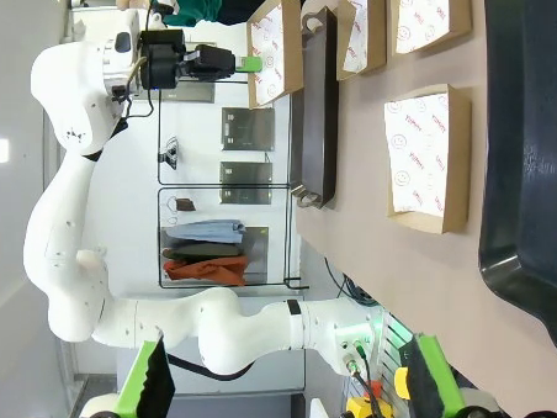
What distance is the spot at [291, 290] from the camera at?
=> 427.1 centimeters.
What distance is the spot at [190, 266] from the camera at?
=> 398.6 centimeters.
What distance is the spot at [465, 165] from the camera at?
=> 40.2 centimeters.
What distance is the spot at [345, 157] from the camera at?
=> 76.0 centimeters.
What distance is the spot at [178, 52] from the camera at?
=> 61.4 centimeters.
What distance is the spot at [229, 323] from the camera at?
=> 91.9 centimeters.
